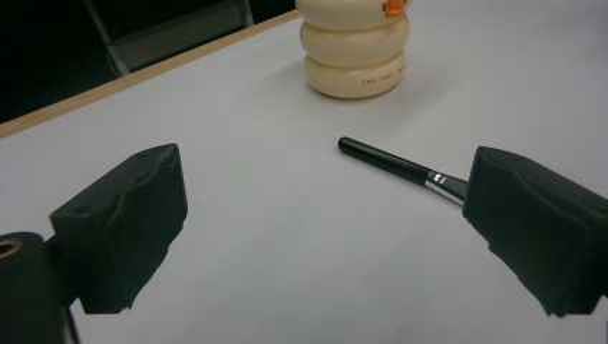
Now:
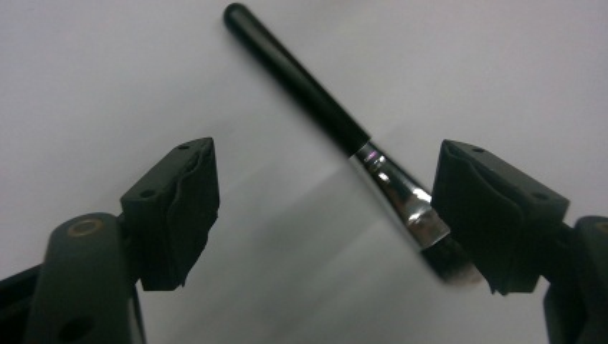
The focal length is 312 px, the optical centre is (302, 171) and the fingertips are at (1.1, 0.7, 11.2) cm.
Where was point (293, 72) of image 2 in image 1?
[383, 155]
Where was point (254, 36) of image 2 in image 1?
[357, 146]
